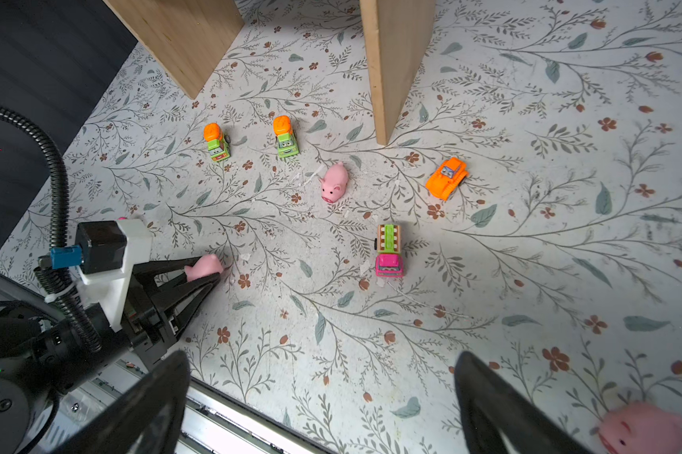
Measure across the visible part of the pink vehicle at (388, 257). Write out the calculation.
True size ≈ 5.3 cm
Edge pixels: (387, 224), (389, 276)
Size in pixels = √((389 − 387)² + (276 − 224)²) = 52 px
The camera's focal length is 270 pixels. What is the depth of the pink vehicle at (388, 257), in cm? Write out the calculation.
Distance from the camera = focal length × true size / size in pixels = 270 × 5.3 / 52 = 27.5 cm
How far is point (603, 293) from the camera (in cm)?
24.5
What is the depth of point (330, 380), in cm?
27.8
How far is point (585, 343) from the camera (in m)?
0.235
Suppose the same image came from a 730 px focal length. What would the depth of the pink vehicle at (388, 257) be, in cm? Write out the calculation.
Distance from the camera = focal length × true size / size in pixels = 730 × 5.3 / 52 = 74.4 cm
